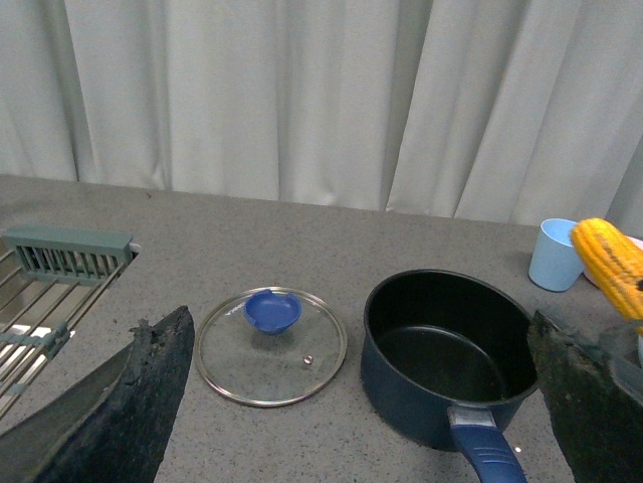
<question>You're looking through the wrist camera. How would you move to aim straight at the pot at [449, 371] in centimeters?</question>
<answer>12.8 centimetres to the right; 26.3 centimetres down</answer>
<question>How far must the fingertips go to be at the corn in centimeters?</question>
<answer>35.4 centimetres</answer>
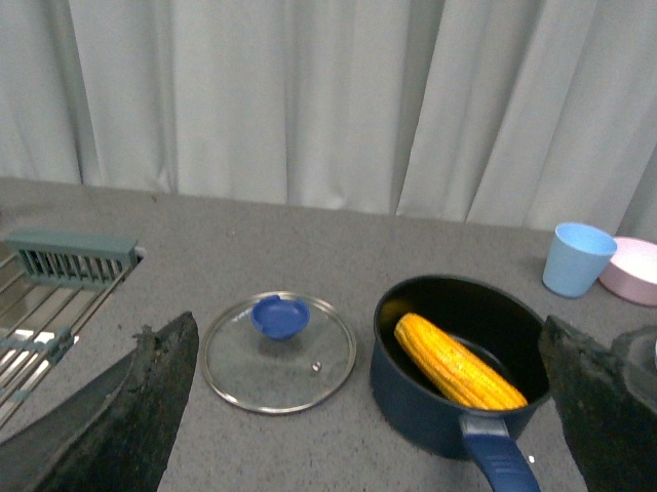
<question>You're looking through the wrist camera. How would you move to aim straight at the corn in centimeters?</question>
<answer>11.1 centimetres to the right; 21.1 centimetres down</answer>
<question>How far must the fingertips go to be at the pot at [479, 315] in centimeters?</question>
<answer>38.1 centimetres</answer>
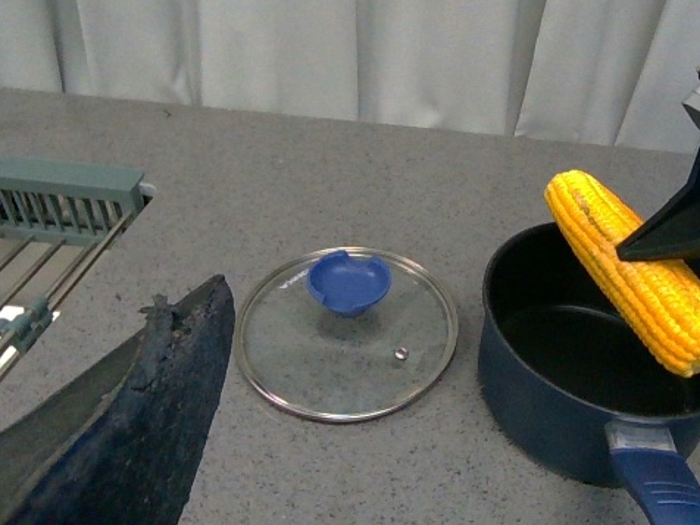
<question>You're looking through the wrist camera. How would you move to aim straight at the corn in centimeters?</question>
<answer>11.0 centimetres to the right; 12.5 centimetres down</answer>
<question>How far must the fingertips go to be at the pot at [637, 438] in centimeters?</question>
<answer>25.9 centimetres</answer>
